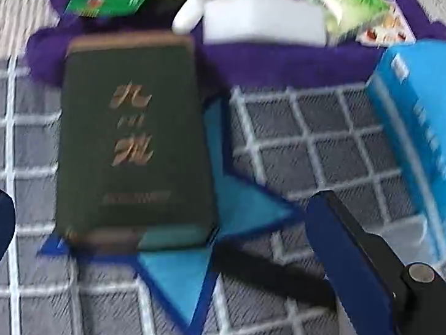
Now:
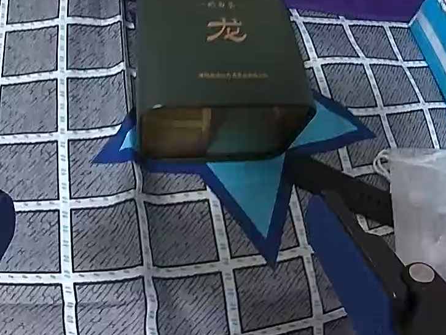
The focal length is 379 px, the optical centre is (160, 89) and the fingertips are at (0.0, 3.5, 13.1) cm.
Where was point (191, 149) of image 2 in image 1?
[122, 245]
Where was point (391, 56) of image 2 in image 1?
[341, 126]
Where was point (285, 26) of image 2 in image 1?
[199, 133]
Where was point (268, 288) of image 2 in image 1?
out of view
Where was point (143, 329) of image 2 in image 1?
out of view
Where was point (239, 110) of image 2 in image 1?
[149, 225]
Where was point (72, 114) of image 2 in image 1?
[19, 210]
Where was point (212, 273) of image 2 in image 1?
out of view
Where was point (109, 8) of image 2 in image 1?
[51, 103]
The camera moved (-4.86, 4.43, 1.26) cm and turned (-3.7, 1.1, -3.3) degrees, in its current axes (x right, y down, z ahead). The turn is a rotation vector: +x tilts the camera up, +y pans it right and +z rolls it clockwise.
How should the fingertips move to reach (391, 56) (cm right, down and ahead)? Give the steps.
Same point in image 1: (341, 126)
Lens distortion: too large to triangulate
Estimated depth ≈ 25.6 cm
Right of the camera ≈ 18.1 cm
Down from the camera ≈ -2.6 cm
From the fingertips = (right, down, depth) - fingertips = (18.1, -2.6, 25.6) - (0.0, 3.5, 13.1) = (18.1, -6.1, 12.5) cm
Is that point where the fingertips would close? no
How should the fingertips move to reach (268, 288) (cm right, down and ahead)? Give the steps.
Same point in image 1: out of view, so can't triangulate
Estimated depth ≈ 16.3 cm
Right of the camera ≈ 5.4 cm
Down from the camera ≈ 9.8 cm
From the fingertips = (right, down, depth) - fingertips = (5.4, 9.8, 16.3) - (0.0, 3.5, 13.1) = (5.4, 6.3, 3.2) cm
Is that point where the fingertips would close? no
